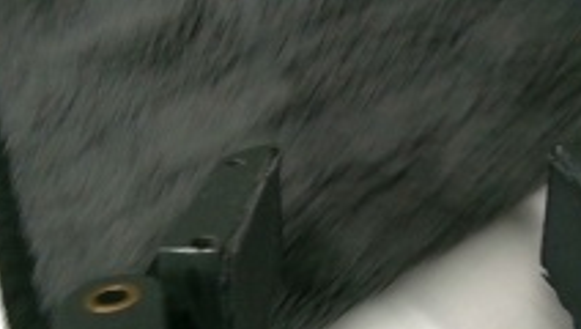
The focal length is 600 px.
Prompt: If I'm looking through this camera, how far away is the spot at (x=141, y=138)? A rough figure will do.
Response: The spot at (x=141, y=138) sits about 145 mm away.

Prompt: What distance separates the spot at (x=406, y=259) from the camera? A rough figure will do.
Response: The camera is 97 mm from the spot at (x=406, y=259).

Prompt: Is the spot at (x=258, y=305) or the spot at (x=464, y=31) the nearer one?
Response: The spot at (x=258, y=305) is in front.

Prompt: Camera-to-spot at (x=1, y=209) range? A rough figure will do.
Response: Estimated at 157 mm.

Prompt: Looking at this photo, what's the depth of the spot at (x=138, y=102)? A rough figure will do.
Response: It's 157 mm away.

Prompt: Please estimate how far the spot at (x=141, y=138) lies from the spot at (x=50, y=86). A rough figure will do.
Response: Best guess: 43 mm.

Prompt: How far back from the lens is the spot at (x=50, y=86)? A rough figure will do.
Response: The spot at (x=50, y=86) sits about 171 mm away.

Prompt: distance from the spot at (x=1, y=209) to the spot at (x=258, y=305)? A rough figure will do.
Response: They're about 102 mm apart.

